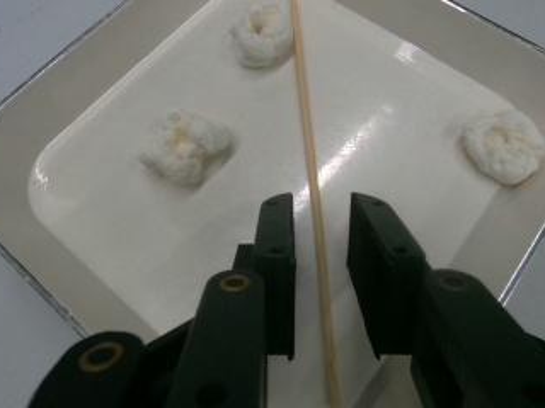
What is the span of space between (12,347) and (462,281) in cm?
12.4

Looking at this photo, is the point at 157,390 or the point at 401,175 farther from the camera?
the point at 401,175

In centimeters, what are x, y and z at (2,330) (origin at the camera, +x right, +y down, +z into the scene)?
(-8.1, 3.8, 11.3)

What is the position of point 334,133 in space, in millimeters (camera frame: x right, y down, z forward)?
(22, -24, 128)

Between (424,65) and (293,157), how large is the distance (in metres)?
0.061

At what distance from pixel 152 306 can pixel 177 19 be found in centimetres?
10.8

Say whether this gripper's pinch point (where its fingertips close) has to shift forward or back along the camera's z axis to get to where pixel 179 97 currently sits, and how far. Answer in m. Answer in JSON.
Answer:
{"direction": "forward", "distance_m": 0.022}

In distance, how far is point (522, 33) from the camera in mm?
142

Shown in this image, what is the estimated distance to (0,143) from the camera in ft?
0.387

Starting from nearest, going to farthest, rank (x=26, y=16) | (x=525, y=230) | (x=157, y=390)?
1. (x=157, y=390)
2. (x=525, y=230)
3. (x=26, y=16)

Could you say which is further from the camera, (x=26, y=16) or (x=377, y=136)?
(x=26, y=16)

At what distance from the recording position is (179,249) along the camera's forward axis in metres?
0.117

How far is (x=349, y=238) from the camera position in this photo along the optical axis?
103mm

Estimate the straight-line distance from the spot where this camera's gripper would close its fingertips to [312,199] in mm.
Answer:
11

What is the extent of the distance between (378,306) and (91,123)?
4.58 inches

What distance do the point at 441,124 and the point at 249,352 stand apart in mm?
108

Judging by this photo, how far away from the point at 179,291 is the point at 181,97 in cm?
6.9

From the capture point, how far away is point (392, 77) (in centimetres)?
13.4

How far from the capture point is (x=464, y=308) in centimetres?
5.9

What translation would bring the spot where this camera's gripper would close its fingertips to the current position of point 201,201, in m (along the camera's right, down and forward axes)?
(-0.036, -0.008, 0.009)

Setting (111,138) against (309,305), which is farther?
(111,138)

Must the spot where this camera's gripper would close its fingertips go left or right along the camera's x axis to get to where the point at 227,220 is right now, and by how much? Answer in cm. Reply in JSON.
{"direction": "left", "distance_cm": 2.7}

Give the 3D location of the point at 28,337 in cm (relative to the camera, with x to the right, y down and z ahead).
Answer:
(-7.3, 4.0, 11.2)

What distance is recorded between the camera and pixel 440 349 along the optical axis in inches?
2.44

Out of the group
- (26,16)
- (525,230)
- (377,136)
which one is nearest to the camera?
(525,230)

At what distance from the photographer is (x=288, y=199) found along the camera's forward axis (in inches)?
3.66

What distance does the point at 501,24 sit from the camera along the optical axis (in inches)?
5.66
